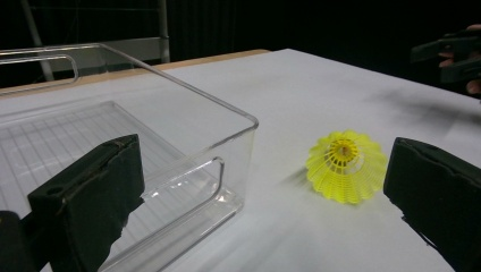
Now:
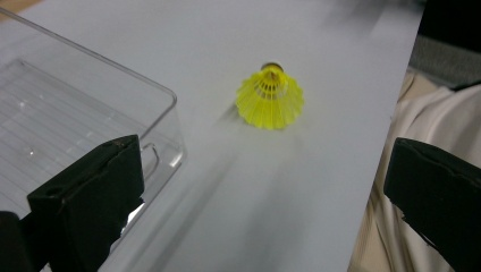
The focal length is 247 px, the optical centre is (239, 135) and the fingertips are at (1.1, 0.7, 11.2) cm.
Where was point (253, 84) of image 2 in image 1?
[323, 153]
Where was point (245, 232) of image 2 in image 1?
out of view
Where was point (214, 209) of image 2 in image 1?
out of view
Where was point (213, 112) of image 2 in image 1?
[277, 175]
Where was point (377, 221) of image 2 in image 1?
out of view
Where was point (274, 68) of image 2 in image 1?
[346, 143]
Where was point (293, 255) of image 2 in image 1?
out of view
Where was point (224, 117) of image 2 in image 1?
[287, 181]
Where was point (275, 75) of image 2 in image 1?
[346, 150]
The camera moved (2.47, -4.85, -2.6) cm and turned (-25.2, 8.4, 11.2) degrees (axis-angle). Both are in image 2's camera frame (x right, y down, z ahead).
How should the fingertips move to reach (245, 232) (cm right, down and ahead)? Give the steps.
Same point in image 1: out of view, so can't triangulate
Depth by eye ≈ 19.7 cm
Right of the camera = (x − centre x) × depth ÷ focal length = (245 − 239) × 19.7 ÷ 247 = 0.5 cm
Down from the camera = (y − centre y) × depth ÷ focal length = (232 − 135) × 19.7 ÷ 247 = 7.7 cm
Offset = (right, down, depth) − fingertips = (0.5, 7.7, 19.7) − (1.1, 0.7, 11.2) = (-0.6, 7.0, 8.5) cm
Would the fingertips close on that exact spot? no
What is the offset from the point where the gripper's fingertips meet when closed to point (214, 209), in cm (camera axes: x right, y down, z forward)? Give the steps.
Same point in image 1: out of view, so can't triangulate
Depth by eye ≈ 20.6 cm
Right of the camera = (x − centre x) × depth ÷ focal length = (214 − 239) × 20.6 ÷ 247 = -2.1 cm
Down from the camera = (y − centre y) × depth ÷ focal length = (209 − 135) × 20.6 ÷ 247 = 6.2 cm
Offset = (right, down, depth) − fingertips = (-2.1, 6.2, 20.6) − (1.1, 0.7, 11.2) = (-3.2, 5.5, 9.4) cm
Would the fingertips close on that exact spot? no
